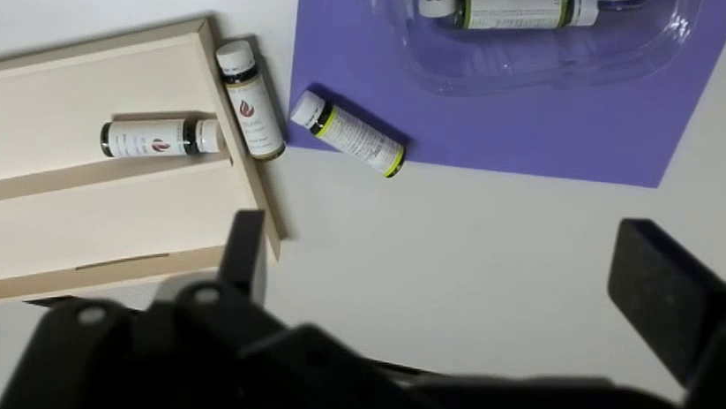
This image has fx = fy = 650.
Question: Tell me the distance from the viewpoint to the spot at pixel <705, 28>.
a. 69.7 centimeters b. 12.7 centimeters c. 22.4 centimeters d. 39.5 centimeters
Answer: d. 39.5 centimeters

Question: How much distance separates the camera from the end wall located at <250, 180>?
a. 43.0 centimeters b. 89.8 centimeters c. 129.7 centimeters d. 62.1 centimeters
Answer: a. 43.0 centimeters

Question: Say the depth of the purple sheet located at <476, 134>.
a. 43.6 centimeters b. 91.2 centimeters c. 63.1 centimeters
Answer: a. 43.6 centimeters

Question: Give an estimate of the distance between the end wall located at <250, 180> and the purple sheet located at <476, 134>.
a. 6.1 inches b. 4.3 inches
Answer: a. 6.1 inches

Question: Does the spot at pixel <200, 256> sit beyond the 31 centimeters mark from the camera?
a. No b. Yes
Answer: b. Yes

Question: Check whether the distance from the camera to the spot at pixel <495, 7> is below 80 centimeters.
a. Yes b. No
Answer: a. Yes

